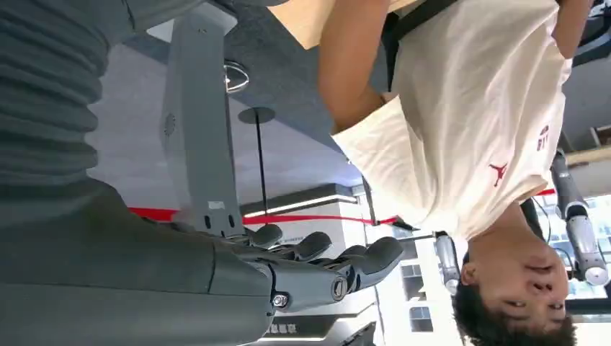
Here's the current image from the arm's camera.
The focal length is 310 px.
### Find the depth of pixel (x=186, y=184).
The camera is 108.8 cm from pixel (x=186, y=184).

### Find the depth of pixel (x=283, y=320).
The camera is 508.5 cm from pixel (x=283, y=320).

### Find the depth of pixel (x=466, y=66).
The camera is 57.9 cm from pixel (x=466, y=66).

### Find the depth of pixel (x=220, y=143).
The camera is 122.4 cm from pixel (x=220, y=143).

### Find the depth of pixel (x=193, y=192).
The camera is 108.6 cm from pixel (x=193, y=192).

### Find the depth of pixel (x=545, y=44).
The camera is 58.5 cm from pixel (x=545, y=44).

